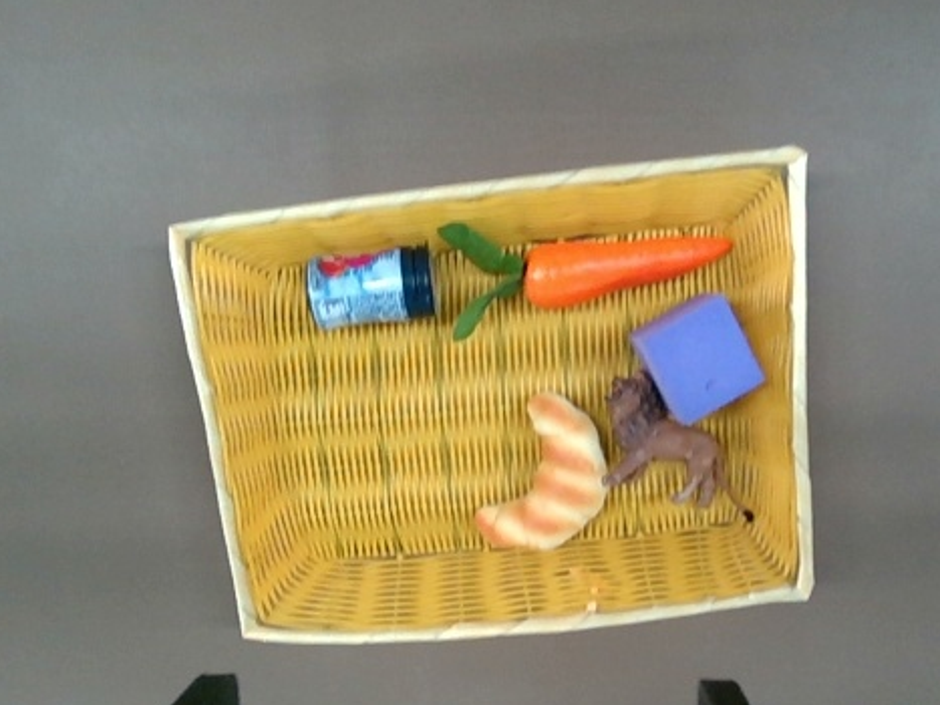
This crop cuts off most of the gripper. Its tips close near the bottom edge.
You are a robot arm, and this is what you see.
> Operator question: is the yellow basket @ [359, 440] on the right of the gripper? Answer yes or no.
No.
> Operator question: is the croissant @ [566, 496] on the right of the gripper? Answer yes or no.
Yes.
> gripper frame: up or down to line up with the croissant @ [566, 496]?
Down.
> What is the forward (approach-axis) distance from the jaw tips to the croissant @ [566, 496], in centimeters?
Roughly 36.3 centimeters.
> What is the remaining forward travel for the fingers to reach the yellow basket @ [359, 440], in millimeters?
Roughly 399 millimeters.
